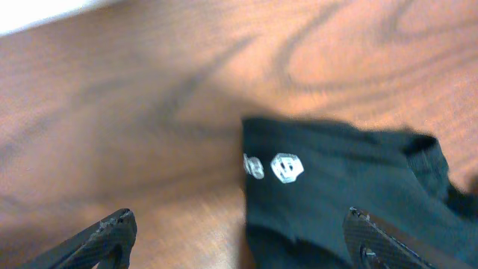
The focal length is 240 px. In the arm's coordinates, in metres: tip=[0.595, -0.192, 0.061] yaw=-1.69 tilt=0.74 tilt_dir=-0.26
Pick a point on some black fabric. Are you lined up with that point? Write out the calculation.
Black fabric: at (376, 171)
Spot straight below the gripper: (226, 213)
Gap right in the image ≈ 0.105 m
Gap up in the image ≈ 0.028 m
Image right, in the arm's axes = (cos(yaw), sin(yaw)) = (cos(-1.69), sin(-1.69)) = (-0.119, -0.993)
Image up, in the arm's axes = (-sin(yaw), cos(yaw)) = (0.993, -0.119)
Move = gap right * image right + gap up * image up = 0.105 * (-0.119, -0.993) + 0.028 * (0.993, -0.119) = (0.015, -0.108) m
New position = tip + move = (0.595, -0.192) + (0.015, -0.108) = (0.610, -0.300) m
Length of the move = sqrt(0.015^2 + (-0.108)^2) = 0.109 m
Lined up (within 0.02 m)? 0.109 >= 0.02, so no
